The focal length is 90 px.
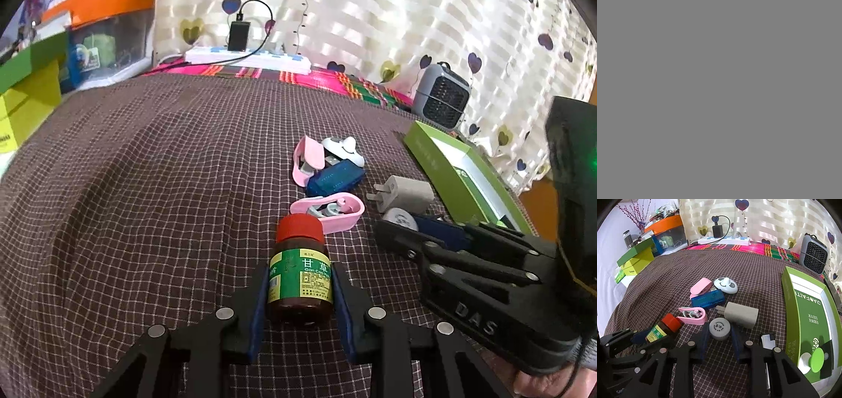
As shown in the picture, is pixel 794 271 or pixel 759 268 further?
pixel 759 268

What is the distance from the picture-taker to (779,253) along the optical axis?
287 millimetres

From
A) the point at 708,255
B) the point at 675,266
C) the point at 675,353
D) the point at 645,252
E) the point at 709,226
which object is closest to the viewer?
the point at 675,353

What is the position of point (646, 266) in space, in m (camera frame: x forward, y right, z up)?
(0.340, -0.358, 0.173)

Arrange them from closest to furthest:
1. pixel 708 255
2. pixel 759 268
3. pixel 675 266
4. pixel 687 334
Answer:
pixel 687 334 → pixel 759 268 → pixel 675 266 → pixel 708 255

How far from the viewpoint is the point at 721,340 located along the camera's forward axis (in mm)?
112

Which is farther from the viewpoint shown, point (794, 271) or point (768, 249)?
point (768, 249)

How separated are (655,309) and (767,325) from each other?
0.202 meters

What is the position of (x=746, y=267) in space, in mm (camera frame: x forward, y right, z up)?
(220, 69, 88)

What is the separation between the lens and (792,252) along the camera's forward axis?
12.00 inches

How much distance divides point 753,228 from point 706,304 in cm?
44.2

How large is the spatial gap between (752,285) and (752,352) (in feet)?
0.447

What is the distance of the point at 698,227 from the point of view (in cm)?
41.8

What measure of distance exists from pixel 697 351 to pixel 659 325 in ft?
0.231

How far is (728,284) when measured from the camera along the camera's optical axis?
0.508 ft

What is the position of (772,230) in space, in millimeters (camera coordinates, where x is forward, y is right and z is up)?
(288, 252, 332)

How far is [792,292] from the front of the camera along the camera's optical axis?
0.360ft

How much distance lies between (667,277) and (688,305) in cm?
13.7

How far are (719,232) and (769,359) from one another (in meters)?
0.469

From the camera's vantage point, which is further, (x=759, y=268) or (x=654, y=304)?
(x=759, y=268)

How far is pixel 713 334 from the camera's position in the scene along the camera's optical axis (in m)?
0.106

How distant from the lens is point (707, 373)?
8.9 centimetres

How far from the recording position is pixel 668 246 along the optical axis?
426 mm
